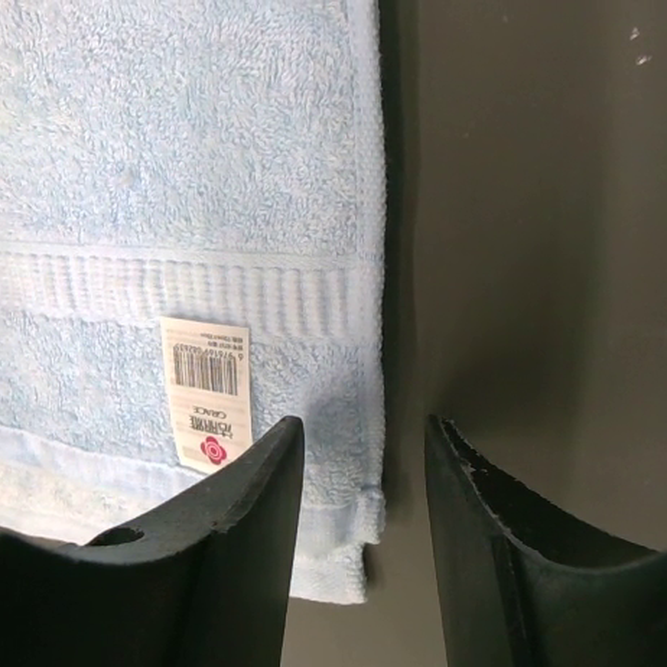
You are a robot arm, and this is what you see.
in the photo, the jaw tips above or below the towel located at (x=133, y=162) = below
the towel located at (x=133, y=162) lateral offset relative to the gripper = 6 cm to the left
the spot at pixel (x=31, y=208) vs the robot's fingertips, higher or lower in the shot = higher
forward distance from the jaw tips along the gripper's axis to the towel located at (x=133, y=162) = 6 cm
